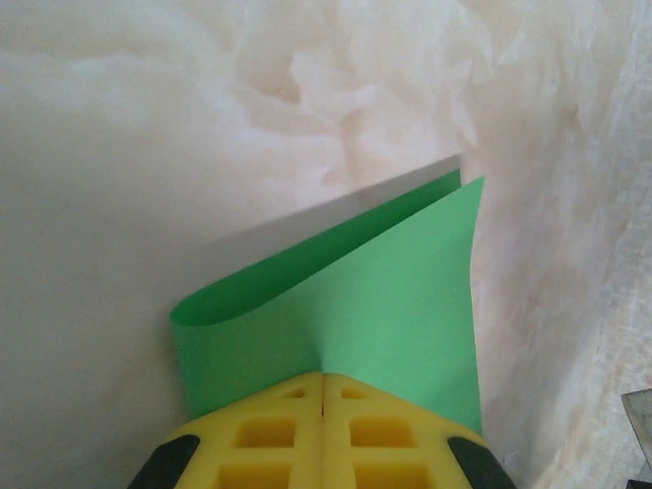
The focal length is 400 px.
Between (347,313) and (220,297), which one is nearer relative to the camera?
(220,297)

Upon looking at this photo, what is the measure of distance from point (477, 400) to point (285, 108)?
0.128 m

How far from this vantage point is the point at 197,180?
70 mm

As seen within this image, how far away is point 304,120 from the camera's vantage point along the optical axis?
8.3cm

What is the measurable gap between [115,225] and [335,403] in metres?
0.050

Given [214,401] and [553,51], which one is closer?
[214,401]

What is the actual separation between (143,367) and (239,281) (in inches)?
0.89

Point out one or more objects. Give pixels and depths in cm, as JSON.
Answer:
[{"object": "green sheet", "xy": [387, 295], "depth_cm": 10.9}]

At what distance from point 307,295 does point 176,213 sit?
35 millimetres

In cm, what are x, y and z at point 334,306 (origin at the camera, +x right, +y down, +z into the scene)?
(0.4, 1.4, 9.6)

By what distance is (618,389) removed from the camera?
0.972 feet

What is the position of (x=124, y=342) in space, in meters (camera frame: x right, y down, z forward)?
(-0.032, 0.016, 0.066)

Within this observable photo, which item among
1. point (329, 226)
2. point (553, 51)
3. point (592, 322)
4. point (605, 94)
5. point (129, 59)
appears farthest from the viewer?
point (592, 322)

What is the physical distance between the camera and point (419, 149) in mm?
108

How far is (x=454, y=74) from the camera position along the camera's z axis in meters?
0.114

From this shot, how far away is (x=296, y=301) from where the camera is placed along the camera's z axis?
89mm

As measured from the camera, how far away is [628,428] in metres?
0.332

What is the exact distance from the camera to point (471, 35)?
11.6cm
